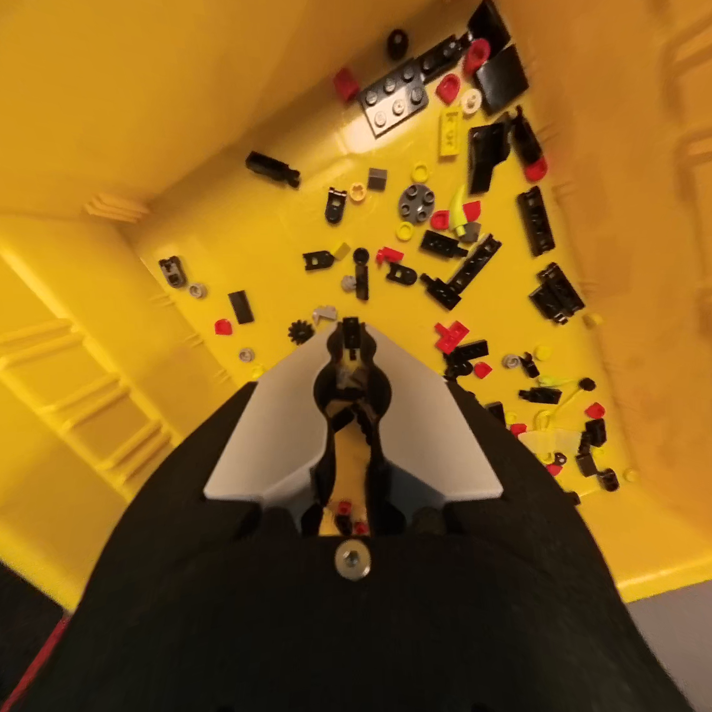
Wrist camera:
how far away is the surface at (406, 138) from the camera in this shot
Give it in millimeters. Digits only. 126
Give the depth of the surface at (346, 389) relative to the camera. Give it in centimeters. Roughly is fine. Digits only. 16
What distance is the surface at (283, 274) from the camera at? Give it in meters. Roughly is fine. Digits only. 0.15
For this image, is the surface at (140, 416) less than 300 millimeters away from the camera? yes
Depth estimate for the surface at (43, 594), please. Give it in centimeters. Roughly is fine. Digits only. 141
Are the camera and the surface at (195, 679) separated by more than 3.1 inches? no
